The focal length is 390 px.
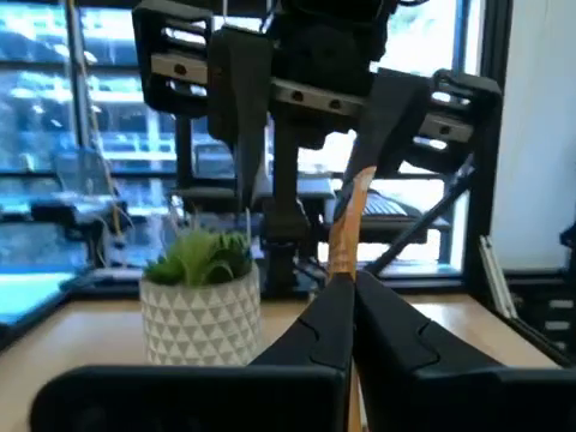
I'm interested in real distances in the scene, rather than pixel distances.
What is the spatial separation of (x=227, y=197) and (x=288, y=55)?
88.3 centimetres

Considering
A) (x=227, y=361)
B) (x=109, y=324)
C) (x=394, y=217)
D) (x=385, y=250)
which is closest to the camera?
(x=227, y=361)

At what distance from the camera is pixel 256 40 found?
0.178 meters

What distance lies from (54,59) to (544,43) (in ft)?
12.563

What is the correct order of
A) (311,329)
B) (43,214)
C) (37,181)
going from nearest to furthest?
(311,329) → (43,214) → (37,181)

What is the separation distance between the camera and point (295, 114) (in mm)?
217

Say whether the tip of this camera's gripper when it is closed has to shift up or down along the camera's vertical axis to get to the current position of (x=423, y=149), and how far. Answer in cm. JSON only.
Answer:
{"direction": "up", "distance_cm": 5.8}

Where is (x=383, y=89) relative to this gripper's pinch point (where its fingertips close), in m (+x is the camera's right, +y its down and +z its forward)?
(0.028, -0.081, 0.077)

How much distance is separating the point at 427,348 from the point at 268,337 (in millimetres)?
522

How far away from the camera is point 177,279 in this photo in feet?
1.383

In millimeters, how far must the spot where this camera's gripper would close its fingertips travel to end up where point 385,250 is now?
628

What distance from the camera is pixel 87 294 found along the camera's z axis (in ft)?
2.297

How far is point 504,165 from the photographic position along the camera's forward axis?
3.047 meters

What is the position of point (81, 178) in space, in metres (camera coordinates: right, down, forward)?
(-1.593, -0.292, 3.125)

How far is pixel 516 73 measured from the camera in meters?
2.876

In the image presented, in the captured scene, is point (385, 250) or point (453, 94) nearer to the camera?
point (453, 94)

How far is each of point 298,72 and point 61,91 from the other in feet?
12.162

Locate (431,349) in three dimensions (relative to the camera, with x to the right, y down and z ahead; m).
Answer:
(0.023, 0.021, 0.060)

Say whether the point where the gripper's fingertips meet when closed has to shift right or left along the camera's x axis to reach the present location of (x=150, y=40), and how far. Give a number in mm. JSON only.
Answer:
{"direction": "left", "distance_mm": 84}

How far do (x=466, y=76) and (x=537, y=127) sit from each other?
11.301ft

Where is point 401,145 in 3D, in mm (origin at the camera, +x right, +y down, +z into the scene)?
(53, -33, 179)

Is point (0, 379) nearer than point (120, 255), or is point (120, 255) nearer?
point (0, 379)

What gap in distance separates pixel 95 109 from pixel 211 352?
3.448m

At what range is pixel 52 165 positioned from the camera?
123.36 inches

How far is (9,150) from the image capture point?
3.402 m

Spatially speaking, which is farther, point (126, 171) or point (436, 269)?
point (126, 171)

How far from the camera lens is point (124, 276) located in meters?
0.775
